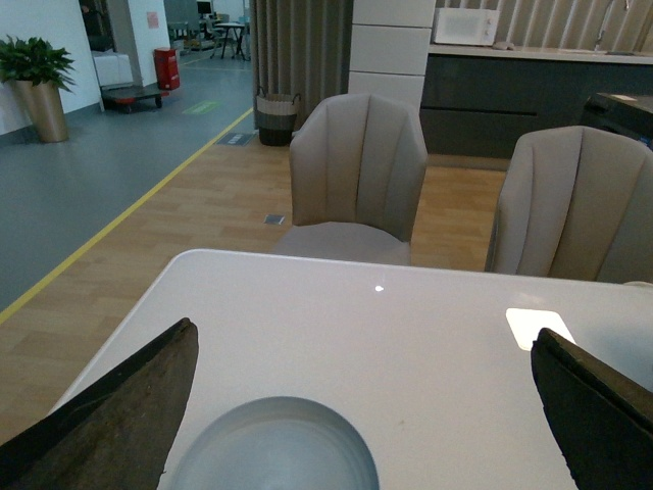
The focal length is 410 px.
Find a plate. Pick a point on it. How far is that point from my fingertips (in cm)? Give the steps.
Where the fingertips would meet: at (361, 336), depth ≈ 10.2 cm
Plate: at (278, 443), depth ≈ 44.8 cm
Forward = object depth − fingertip depth = 44.8 − 10.2 = 34.6 cm
Right of the fingertips ≈ -6.2 cm
Down from the fingertips ≈ 19.2 cm
Total distance = √(forward² + right² + down²) = √(34.6² + (-6.2)² + 19.2²) = 40.1 cm
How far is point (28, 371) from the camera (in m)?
1.437
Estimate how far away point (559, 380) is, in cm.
8.8
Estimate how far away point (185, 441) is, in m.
0.450
